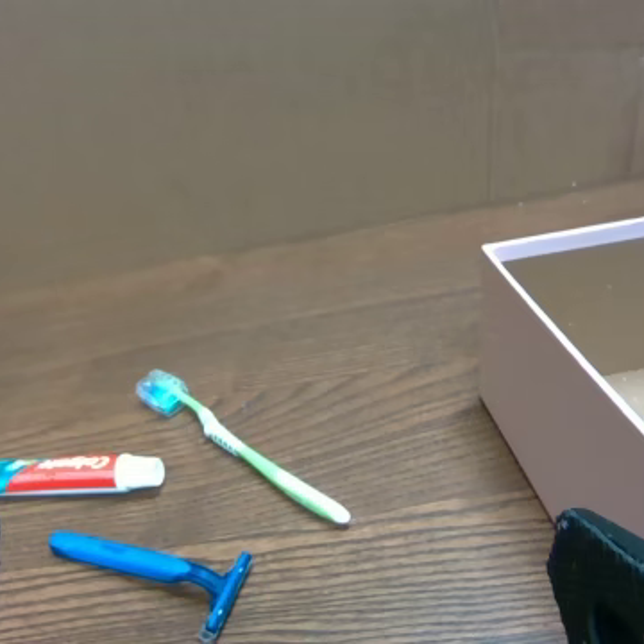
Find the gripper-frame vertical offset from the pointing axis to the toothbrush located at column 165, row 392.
For the arm to point straight at the toothbrush located at column 165, row 392, its up/down shift in gripper coordinates is 149 millimetres down.
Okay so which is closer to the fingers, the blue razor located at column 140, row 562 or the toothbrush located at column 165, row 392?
The blue razor.
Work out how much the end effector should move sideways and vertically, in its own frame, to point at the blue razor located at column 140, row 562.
To line the gripper up with the blue razor located at column 140, row 562 in its own frame, it should move 63 millimetres left and 156 millimetres down.
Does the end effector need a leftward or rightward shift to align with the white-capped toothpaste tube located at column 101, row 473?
For the white-capped toothpaste tube located at column 101, row 473, it's left.
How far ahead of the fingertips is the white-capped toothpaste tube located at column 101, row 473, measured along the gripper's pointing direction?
Still 193 millimetres.
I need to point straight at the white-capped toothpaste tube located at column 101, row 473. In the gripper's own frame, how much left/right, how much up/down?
Aligning the claw with the white-capped toothpaste tube located at column 101, row 473 in the gripper's frame takes 99 millimetres left and 154 millimetres down.
